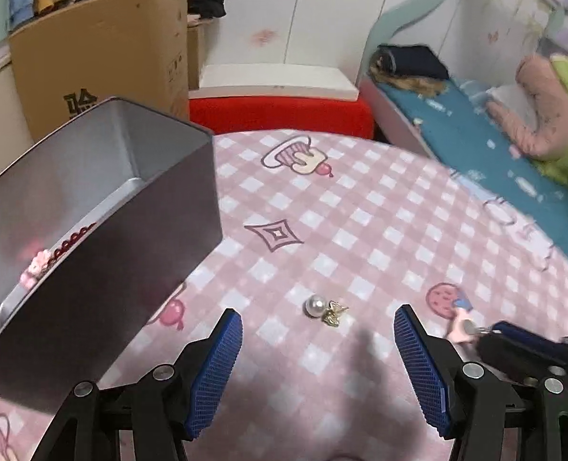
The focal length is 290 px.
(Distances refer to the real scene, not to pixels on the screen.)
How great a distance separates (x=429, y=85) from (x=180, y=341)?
1.37 m

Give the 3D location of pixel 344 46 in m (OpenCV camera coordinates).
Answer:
(0.267, -0.897, 1.201)

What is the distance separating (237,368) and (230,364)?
0.02m

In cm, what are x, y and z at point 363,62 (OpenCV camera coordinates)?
(37.4, -84.3, 125.9)

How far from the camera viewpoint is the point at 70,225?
0.16 meters

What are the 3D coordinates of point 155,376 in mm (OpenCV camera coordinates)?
(-39, 42, 72)

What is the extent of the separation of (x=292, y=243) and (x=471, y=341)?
12.1 centimetres

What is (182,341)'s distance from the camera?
12.8 centimetres

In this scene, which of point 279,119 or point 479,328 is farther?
point 279,119

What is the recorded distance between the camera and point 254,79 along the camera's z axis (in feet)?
3.52

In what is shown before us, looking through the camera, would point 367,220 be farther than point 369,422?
Yes

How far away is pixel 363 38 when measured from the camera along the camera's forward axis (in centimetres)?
116.9

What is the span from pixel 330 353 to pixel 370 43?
4.825ft

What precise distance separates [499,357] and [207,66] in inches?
55.40

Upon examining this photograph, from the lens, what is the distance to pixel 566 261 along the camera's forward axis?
0.601ft

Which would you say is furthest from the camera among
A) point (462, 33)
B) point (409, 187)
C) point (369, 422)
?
point (462, 33)

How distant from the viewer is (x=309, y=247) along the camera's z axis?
170 mm

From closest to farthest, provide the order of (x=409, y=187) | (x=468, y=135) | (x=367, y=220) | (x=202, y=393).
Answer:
1. (x=202, y=393)
2. (x=367, y=220)
3. (x=409, y=187)
4. (x=468, y=135)

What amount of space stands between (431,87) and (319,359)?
1.36m

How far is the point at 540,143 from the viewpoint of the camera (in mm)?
848

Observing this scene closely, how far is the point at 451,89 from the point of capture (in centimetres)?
126.2

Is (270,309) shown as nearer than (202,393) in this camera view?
No

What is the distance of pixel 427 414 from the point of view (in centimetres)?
6.7
